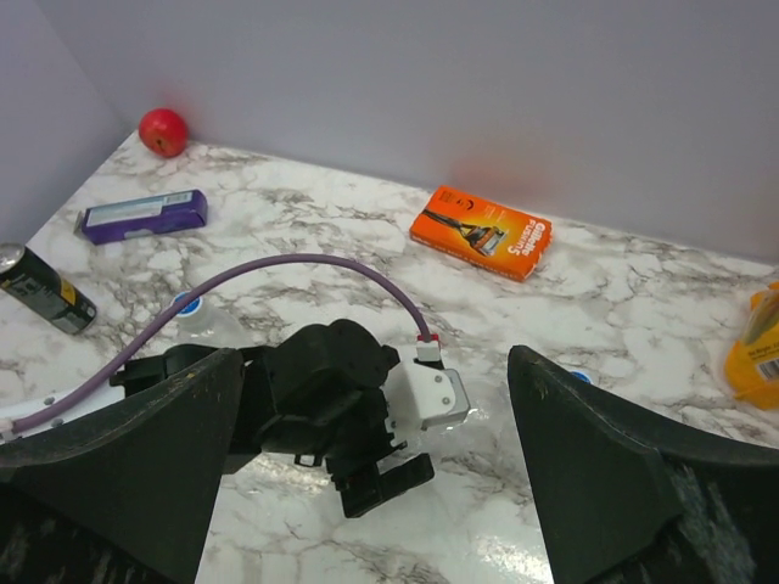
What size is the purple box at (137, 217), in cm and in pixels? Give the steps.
True size ≈ 20.7 cm
Edges: (75, 228), (207, 206)
Size in pixels = √((207 − 75)² + (228 − 206)²) = 134 px
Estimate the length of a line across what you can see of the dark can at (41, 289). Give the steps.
True size ≈ 5.6 cm
Edges: (29, 307), (55, 270)
Size in pixels = √((55 − 29)² + (307 − 270)²) = 45 px
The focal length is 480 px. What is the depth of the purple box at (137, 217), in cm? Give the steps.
Depth = focal length × true size ÷ size in pixels = 480 × 20.7 ÷ 134 = 74.1 cm
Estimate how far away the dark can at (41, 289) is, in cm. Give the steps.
Depth = focal length × true size ÷ size in pixels = 480 × 5.6 ÷ 45 = 59.7 cm
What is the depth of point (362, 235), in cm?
72.2
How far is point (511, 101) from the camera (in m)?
0.581
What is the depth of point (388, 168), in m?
0.762
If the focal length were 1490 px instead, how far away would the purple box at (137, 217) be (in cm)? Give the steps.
Depth = focal length × true size ÷ size in pixels = 1490 × 20.7 ÷ 134 = 230.2 cm
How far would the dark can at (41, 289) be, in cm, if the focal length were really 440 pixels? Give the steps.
Depth = focal length × true size ÷ size in pixels = 440 × 5.6 ÷ 45 = 54.8 cm
